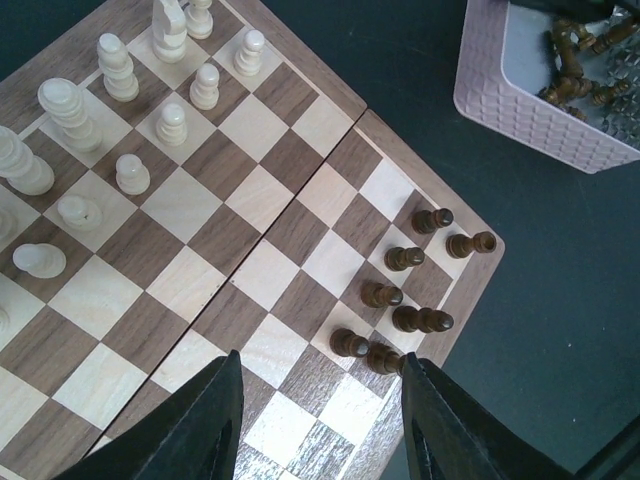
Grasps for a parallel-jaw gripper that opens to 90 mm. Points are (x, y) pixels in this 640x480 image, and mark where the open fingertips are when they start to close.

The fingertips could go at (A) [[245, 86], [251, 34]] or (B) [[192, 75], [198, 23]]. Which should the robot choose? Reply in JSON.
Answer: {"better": "A", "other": "misses"}

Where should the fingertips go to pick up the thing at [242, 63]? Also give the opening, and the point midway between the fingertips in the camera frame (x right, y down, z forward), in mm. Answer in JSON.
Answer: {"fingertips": [[245, 17], [251, 104]], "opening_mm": 53, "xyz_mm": [-42, -104, 223]}

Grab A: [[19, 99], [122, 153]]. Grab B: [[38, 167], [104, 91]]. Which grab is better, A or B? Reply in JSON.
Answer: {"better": "A", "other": "blocked"}

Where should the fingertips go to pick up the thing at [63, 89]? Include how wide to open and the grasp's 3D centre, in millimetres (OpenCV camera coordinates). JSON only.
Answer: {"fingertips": [[10, 97], [132, 151]], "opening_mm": 53, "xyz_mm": [-113, -53, 178]}

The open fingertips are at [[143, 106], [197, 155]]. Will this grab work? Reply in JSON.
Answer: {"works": true}

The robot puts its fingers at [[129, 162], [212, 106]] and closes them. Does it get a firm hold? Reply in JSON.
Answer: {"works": false, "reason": "blocked"}

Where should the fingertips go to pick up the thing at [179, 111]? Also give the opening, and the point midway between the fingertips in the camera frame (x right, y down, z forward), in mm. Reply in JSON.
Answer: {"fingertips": [[152, 104], [193, 155]], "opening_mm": 32, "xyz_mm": [-77, -58, 203]}

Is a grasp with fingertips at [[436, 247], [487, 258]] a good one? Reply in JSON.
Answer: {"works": true}

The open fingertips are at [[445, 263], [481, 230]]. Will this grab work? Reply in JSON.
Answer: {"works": true}

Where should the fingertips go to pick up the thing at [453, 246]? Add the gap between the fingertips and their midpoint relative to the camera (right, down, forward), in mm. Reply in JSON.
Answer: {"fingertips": [[457, 219], [466, 272]], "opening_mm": 36, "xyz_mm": [93, 3, 260]}

